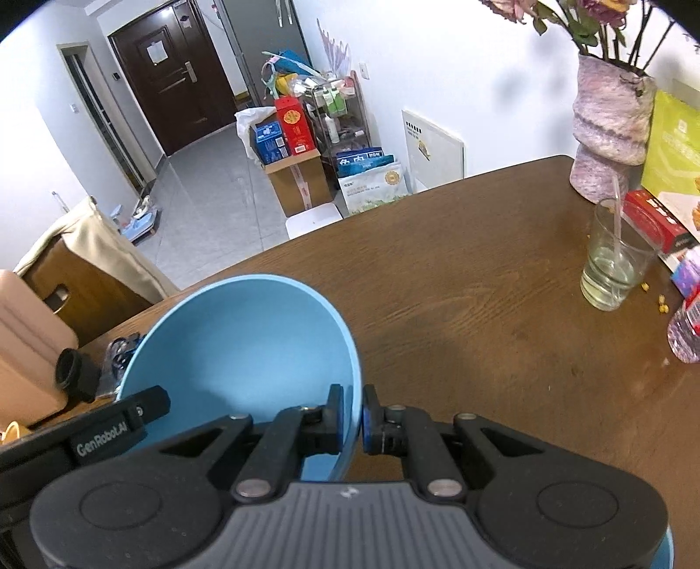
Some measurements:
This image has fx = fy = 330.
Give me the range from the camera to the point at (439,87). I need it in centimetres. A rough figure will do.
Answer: 84 centimetres
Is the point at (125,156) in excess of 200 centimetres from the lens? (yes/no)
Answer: yes
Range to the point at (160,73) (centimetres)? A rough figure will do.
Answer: 281 centimetres
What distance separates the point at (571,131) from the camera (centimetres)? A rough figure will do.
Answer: 47 centimetres
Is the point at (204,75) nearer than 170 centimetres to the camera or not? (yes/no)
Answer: no
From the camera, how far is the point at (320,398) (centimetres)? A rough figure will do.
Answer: 18 centimetres
